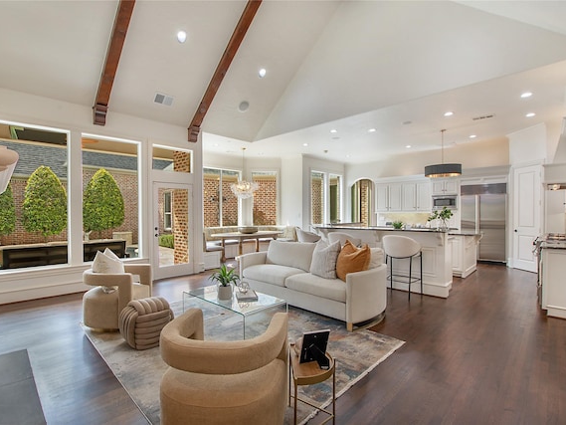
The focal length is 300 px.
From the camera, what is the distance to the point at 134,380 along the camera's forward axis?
2.42 m

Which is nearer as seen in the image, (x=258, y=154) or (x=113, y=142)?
(x=113, y=142)

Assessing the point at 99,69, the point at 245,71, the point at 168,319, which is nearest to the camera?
the point at 168,319

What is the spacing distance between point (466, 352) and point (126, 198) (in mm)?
6154

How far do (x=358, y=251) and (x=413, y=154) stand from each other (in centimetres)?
688

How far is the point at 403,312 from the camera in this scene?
4057 mm

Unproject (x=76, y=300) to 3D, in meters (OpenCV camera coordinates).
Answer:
(-3.21, 1.36, 4.62)

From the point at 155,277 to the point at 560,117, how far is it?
27.7 ft

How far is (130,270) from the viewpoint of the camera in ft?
13.0

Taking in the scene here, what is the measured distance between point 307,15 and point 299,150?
3784 mm

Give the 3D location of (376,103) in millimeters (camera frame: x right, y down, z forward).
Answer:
(1636, -1920, 5239)

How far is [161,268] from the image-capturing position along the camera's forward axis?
239 inches

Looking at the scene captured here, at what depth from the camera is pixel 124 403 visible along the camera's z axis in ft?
7.05

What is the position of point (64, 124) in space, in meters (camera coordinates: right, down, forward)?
(-3.63, -1.45, 4.93)

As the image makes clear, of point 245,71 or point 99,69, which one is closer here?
point 99,69

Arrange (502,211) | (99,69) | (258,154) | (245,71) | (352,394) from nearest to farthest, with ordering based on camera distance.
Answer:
1. (352,394)
2. (99,69)
3. (245,71)
4. (502,211)
5. (258,154)

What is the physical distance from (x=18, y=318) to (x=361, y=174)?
31.3ft

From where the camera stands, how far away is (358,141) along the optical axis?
760 centimetres

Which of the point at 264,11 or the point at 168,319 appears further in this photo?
the point at 264,11

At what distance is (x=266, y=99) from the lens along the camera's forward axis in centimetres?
668

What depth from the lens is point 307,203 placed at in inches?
370

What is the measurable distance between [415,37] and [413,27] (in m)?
0.14

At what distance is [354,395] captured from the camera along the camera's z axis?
2.22 m
